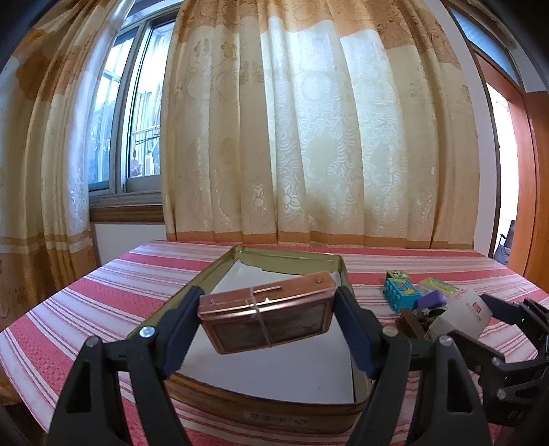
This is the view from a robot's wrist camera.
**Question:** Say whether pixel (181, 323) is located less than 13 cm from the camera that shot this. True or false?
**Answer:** True.

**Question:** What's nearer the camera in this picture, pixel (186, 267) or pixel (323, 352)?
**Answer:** That's pixel (323, 352).

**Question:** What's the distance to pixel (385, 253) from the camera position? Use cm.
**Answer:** It's 51.8 cm away.

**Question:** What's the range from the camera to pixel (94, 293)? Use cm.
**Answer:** Pixel (94, 293) sits about 26.4 cm away.

